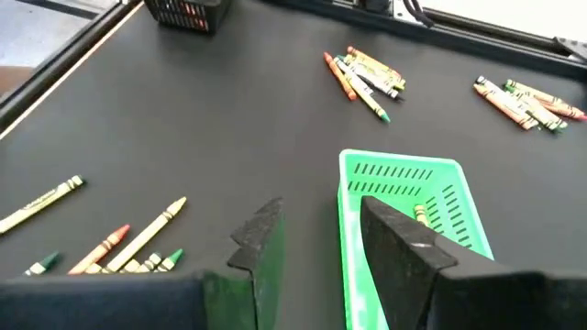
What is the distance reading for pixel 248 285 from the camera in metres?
0.057

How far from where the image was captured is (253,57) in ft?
1.337

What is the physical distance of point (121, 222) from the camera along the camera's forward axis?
259 mm

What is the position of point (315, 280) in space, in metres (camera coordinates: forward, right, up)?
(0.252, 0.019, -0.101)

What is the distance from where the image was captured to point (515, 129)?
1.296 ft

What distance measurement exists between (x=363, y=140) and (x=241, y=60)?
19.4 cm

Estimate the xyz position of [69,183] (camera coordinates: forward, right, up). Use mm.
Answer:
(264, -199, -19)

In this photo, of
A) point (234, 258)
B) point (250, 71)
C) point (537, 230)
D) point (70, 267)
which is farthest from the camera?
point (250, 71)

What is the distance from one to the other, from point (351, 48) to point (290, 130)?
0.184m

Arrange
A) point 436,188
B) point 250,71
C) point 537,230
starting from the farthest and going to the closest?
point 250,71
point 537,230
point 436,188

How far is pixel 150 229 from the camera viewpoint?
0.825ft

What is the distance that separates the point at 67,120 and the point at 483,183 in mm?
459

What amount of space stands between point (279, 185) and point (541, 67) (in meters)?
0.484

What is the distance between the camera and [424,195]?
291 mm

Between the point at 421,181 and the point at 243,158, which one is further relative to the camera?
the point at 243,158

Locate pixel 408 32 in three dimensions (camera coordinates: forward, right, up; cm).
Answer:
(48.1, 18.8, 21.1)

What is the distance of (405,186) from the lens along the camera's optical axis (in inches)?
11.36

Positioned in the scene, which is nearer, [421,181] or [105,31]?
[421,181]

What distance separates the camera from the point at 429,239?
70 millimetres

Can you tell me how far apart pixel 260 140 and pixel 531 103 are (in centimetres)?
38.8

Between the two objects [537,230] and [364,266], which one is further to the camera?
[537,230]

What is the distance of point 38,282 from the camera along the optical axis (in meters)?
0.036

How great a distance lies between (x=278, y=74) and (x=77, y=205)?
0.871ft
